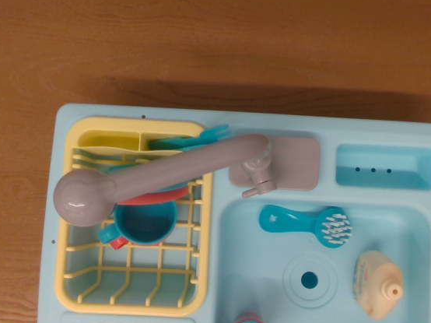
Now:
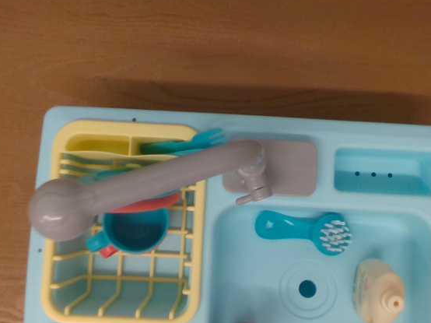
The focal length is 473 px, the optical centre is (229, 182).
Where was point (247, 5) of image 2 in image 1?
[250, 6]
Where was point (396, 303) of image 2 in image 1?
[395, 291]
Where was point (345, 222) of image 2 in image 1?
[346, 216]
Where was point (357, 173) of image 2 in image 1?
[357, 169]
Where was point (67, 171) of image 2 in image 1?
[79, 166]
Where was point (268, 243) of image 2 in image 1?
[272, 236]
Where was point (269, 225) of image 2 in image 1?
[273, 219]
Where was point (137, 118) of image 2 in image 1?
[146, 115]
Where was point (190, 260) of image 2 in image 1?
[197, 251]
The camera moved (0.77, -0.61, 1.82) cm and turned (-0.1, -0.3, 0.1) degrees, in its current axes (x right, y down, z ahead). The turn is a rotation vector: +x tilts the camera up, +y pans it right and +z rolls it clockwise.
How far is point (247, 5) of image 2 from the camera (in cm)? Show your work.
Same point in image 1: (250, 6)
Lens distortion: small
Without the rotation = (250, 6) rotated by (0.1, 0.3, -0.1) degrees = (252, 5)
Parallax in x = 252 - 247 = 5 px, too small to triangulate
Estimated depth: about 54.1 cm
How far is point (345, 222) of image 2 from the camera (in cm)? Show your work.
Same point in image 1: (346, 216)
Lens distortion: small
Without the rotation = (346, 216) rotated by (0.1, 0.3, -0.1) degrees = (349, 215)
Parallax in y = 215 - 222 = -7 px, too small to triangulate
Estimated depth: about 47.5 cm
